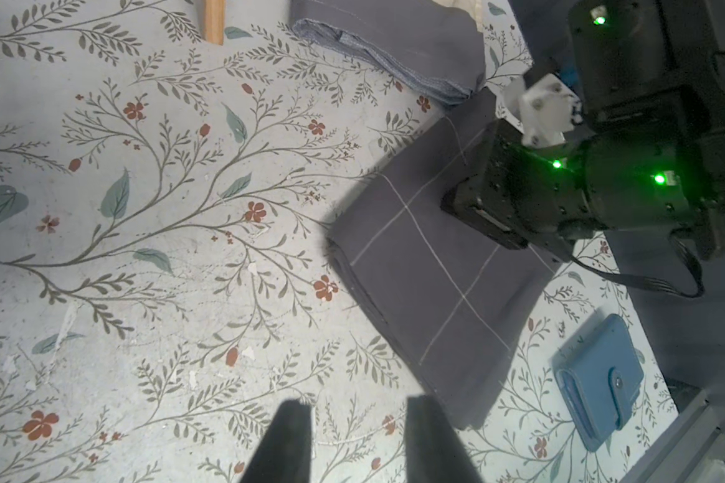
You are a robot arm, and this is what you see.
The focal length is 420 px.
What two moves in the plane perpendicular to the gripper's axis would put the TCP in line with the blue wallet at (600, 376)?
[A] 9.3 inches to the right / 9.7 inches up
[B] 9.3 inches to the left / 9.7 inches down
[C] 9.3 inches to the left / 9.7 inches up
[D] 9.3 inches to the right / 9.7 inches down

[D]

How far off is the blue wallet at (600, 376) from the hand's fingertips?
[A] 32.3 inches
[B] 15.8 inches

[B]

